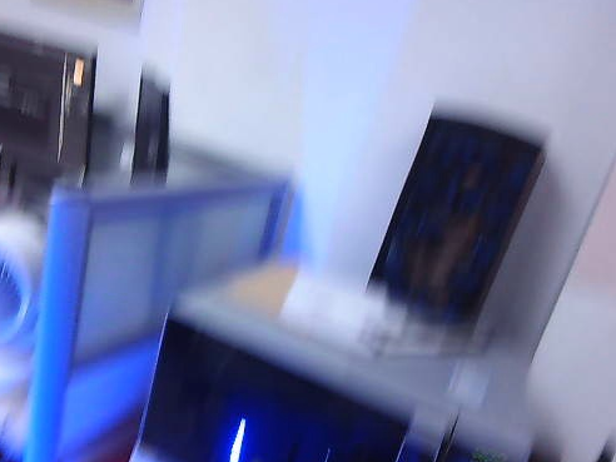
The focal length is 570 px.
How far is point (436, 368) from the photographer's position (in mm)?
741

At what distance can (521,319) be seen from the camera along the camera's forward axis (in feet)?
3.74

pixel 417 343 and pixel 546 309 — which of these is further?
pixel 546 309

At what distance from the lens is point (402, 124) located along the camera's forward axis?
1195mm

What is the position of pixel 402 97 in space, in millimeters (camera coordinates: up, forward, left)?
(275, 1188, -194)

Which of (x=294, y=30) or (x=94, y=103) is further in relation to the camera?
(x=94, y=103)

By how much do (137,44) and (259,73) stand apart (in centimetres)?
37.3

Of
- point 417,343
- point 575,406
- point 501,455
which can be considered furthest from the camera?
point 575,406

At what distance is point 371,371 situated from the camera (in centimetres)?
69.0

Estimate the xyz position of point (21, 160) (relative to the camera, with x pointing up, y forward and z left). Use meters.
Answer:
(0.184, 1.492, 0.750)

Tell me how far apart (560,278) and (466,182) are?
260mm

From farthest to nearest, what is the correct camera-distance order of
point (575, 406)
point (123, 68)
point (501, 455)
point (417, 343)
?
point (123, 68) > point (575, 406) > point (417, 343) > point (501, 455)

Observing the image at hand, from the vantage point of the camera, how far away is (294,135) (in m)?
1.30

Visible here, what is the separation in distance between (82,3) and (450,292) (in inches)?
47.73

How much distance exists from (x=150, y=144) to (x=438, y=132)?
1.753 ft

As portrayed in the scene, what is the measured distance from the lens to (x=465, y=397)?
2.259 ft

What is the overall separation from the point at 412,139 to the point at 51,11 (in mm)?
1079

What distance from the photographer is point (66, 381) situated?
83.7 centimetres

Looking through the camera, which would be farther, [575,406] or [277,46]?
[277,46]

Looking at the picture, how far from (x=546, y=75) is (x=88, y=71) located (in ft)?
3.30

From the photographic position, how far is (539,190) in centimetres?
109.4

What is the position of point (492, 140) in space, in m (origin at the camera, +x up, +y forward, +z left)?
(0.165, 1.061, -0.338)

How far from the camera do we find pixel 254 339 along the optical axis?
0.69 metres
